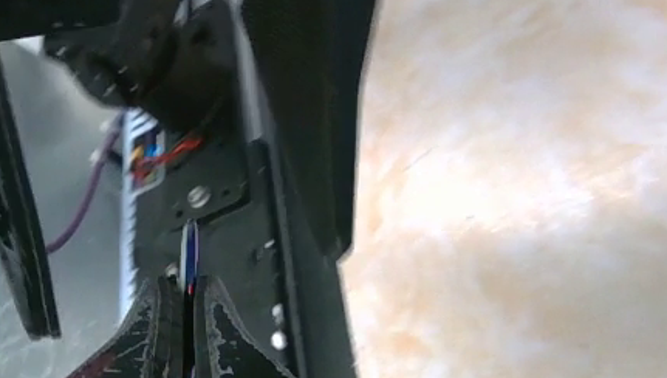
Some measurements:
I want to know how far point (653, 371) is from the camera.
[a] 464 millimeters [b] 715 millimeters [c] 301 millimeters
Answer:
c
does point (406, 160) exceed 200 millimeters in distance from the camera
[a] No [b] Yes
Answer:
b
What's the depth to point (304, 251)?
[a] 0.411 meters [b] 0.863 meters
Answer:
a
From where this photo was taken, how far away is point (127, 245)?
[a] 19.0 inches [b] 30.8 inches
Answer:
a
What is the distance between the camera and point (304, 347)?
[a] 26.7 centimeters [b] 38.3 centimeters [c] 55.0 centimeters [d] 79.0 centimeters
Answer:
b
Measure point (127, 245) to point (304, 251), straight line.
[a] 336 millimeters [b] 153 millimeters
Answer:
b
